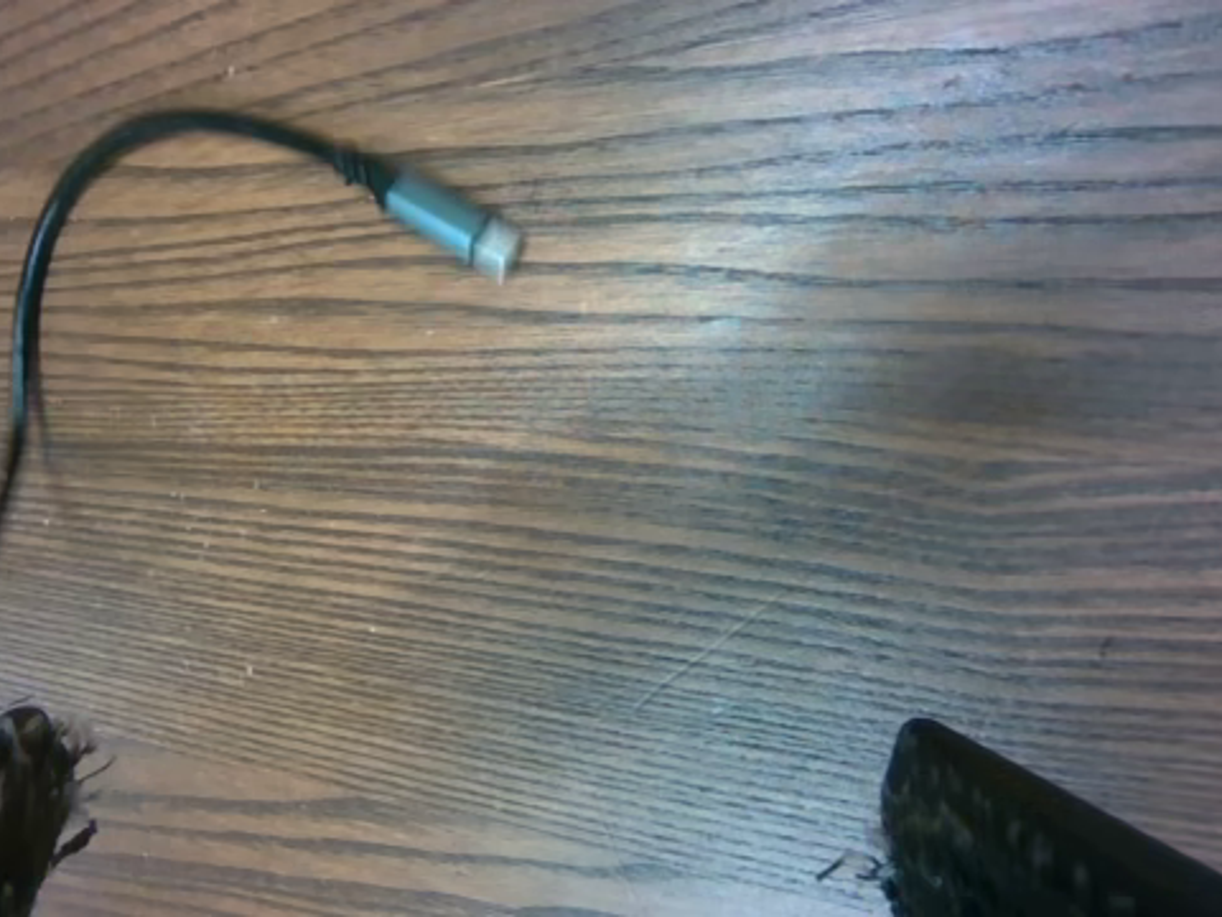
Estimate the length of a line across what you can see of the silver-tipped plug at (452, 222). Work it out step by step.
Actual size: about 3.1 cm
Endpoints: (392, 186), (517, 261)
Apparent size = sqrt((517 - 392)^2 + (261 - 186)^2) = 146 px
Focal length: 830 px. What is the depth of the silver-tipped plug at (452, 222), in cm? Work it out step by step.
Depth = focal length * actual size / apparent size = 830 * 3.1 / 146 = 17.6 cm
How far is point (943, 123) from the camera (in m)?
0.132
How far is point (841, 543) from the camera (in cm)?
15.0
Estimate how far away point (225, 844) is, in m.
0.233
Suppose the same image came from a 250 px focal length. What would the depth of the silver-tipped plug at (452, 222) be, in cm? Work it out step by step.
Depth = focal length * actual size / apparent size = 250 * 3.1 / 146 = 5.3 cm
